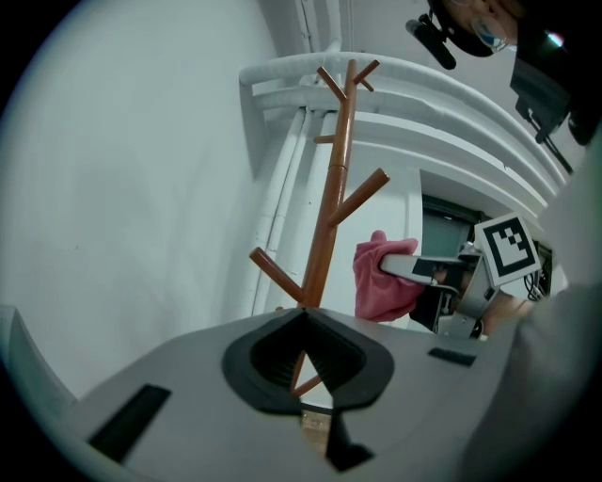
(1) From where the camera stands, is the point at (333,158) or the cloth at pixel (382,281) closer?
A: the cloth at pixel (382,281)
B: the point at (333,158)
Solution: A: the cloth at pixel (382,281)
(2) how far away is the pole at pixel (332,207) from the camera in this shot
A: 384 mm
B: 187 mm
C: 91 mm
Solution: B: 187 mm
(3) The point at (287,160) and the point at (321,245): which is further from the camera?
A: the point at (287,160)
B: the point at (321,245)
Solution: A: the point at (287,160)
